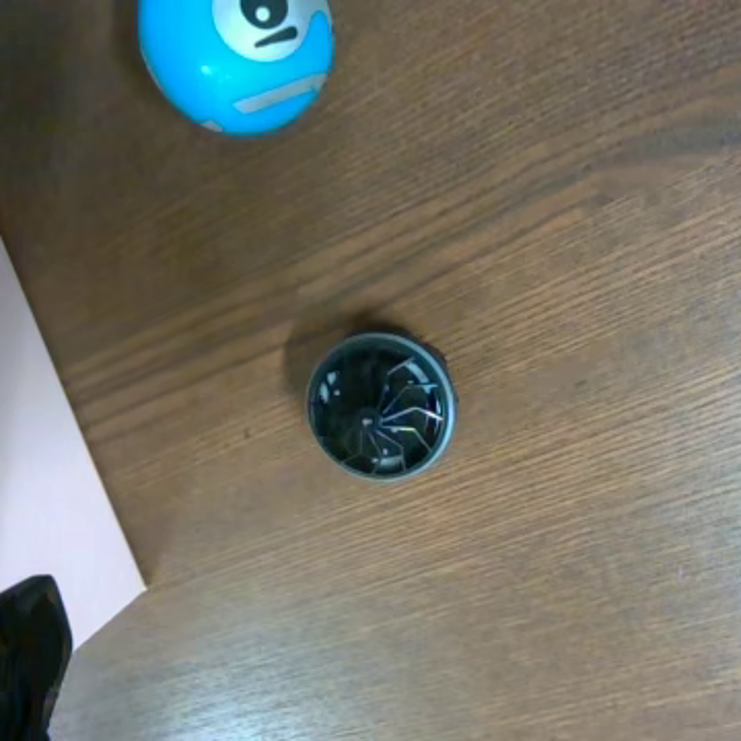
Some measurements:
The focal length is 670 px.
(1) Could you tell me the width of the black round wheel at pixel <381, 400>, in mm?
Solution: 51
